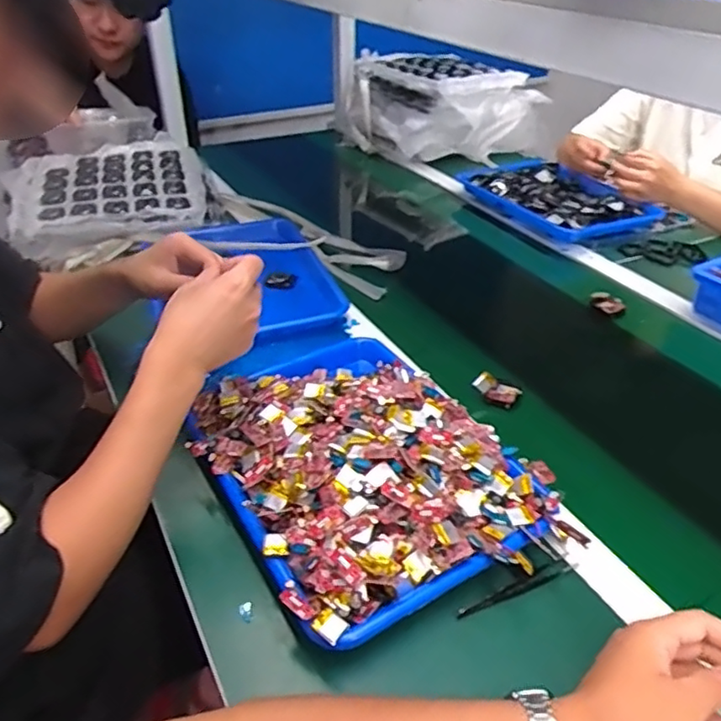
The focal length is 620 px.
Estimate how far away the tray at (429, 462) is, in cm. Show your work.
Opposite edges: (234, 360), (389, 628)
Physical size across the view ≈ 29.6 cm
Size in pixels = √((389 - 234)² + (628 - 360)²) = 310 px
Depth = focal length × physical size / size in pixels = 620 × 29.6 / 310 = 59.2 cm
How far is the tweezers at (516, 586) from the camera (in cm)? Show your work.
Opposite edges: (458, 619), (568, 563)
Physical size across the view ≈ 10.3 cm
Size in pixels = √((568 - 458)² + (619 - 563)²) = 123 px
Depth = focal length × physical size / size in pixels = 620 × 10.3 / 123 = 51.9 cm
